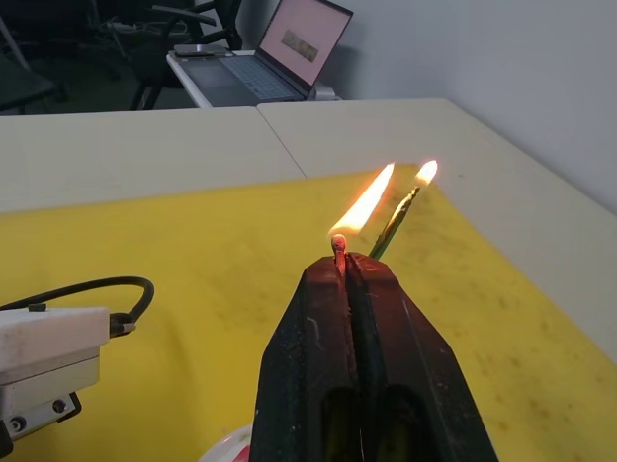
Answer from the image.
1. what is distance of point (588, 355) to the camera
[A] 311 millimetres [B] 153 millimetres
A
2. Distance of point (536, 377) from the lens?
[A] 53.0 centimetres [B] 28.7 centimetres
B
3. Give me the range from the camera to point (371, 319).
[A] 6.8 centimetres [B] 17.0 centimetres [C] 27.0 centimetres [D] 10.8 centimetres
A
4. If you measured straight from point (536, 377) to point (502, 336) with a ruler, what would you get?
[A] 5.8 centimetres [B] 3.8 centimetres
B
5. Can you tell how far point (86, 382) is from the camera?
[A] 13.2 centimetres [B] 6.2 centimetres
A
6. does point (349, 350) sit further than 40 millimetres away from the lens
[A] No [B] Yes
B
